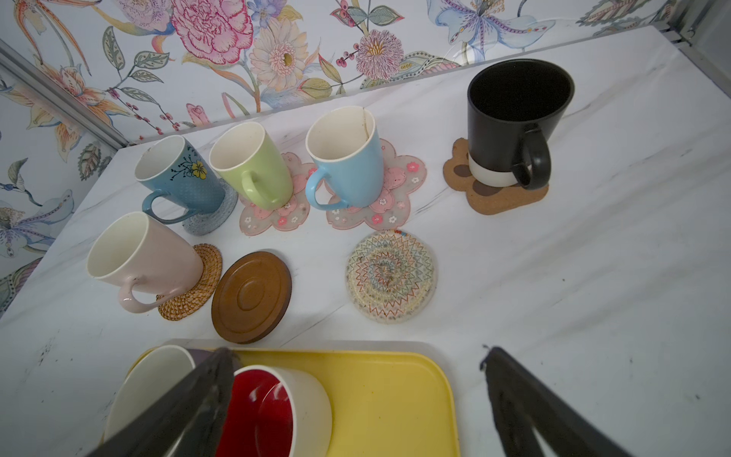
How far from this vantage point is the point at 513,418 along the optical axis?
0.08 meters

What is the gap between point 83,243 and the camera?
504 mm

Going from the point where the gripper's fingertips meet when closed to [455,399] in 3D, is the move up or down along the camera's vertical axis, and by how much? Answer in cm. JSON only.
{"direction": "down", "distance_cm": 10.3}

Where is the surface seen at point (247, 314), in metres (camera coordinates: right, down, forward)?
(-0.135, 0.115, 0.318)

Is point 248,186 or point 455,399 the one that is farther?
point 248,186

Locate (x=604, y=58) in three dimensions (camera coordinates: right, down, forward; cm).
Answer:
(36.4, -21.4, 37.3)

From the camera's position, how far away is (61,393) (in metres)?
0.34

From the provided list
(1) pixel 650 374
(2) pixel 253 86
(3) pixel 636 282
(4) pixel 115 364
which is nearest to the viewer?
(1) pixel 650 374

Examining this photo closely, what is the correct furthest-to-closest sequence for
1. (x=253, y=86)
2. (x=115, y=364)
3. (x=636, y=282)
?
(x=253, y=86)
(x=115, y=364)
(x=636, y=282)

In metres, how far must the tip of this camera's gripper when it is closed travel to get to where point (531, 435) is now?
0.06

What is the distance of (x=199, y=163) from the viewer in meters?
0.39

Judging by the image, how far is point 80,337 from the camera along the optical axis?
0.39 metres

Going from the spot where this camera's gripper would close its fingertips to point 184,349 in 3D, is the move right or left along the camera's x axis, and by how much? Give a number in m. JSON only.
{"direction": "left", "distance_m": 0.150}

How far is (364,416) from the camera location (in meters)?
0.24

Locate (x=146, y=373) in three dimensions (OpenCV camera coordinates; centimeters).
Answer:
(-19.3, 13.6, 23.6)

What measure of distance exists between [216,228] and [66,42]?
0.50 metres

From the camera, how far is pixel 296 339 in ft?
0.96

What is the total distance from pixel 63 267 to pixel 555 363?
776 mm

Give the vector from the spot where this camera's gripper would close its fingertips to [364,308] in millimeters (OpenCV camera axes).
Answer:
(11, 46, 191)

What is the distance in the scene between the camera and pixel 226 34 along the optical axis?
481 millimetres

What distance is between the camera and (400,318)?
0.27 m

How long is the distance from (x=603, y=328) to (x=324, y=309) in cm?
26.5

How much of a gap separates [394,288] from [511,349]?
0.389ft

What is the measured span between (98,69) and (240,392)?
711 mm

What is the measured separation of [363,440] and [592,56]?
557 mm
